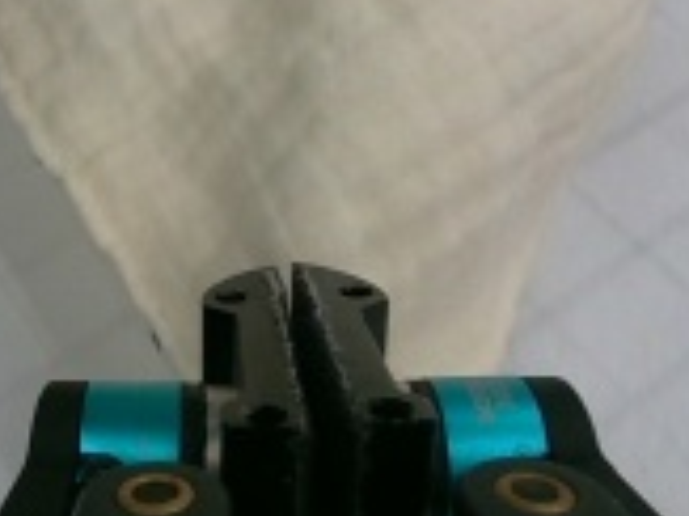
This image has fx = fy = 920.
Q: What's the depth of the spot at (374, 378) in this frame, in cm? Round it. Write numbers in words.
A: Eight centimetres.
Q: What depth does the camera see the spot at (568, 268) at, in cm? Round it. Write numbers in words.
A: Seventeen centimetres.
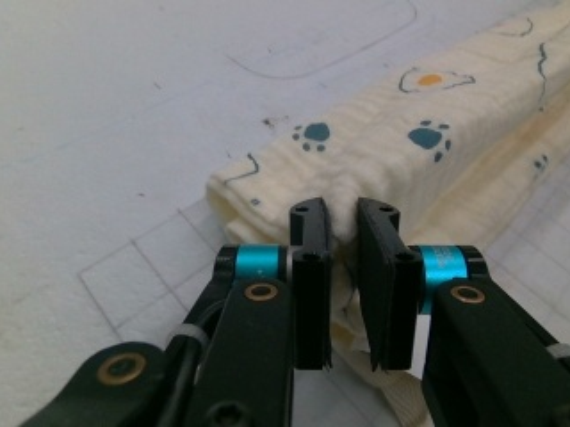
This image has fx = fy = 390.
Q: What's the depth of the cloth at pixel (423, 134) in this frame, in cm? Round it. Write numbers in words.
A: Thirteen centimetres.
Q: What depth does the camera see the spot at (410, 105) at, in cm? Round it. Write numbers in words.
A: Fourteen centimetres.
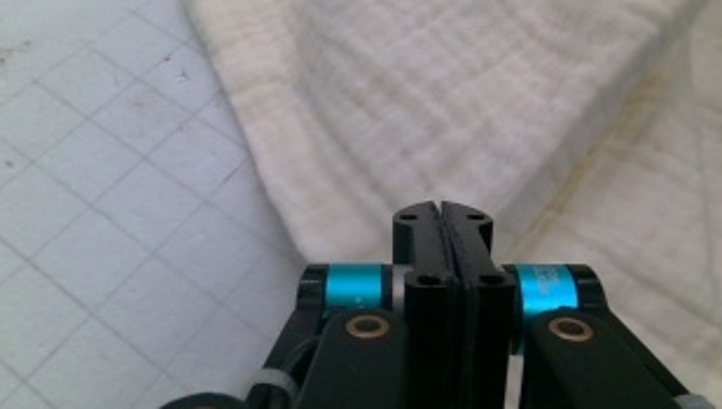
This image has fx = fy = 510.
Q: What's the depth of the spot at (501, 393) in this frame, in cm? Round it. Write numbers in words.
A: Eight centimetres.
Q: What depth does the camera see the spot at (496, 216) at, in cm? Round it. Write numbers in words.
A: Thirteen centimetres.
